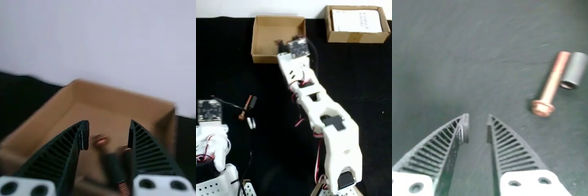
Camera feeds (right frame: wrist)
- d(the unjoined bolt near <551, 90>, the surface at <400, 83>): 0.18 metres
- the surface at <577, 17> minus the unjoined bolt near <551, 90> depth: 0.03 metres
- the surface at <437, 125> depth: 0.20 metres
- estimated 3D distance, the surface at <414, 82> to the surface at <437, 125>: 0.07 metres
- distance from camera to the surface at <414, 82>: 0.22 metres
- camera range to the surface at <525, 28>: 0.22 metres
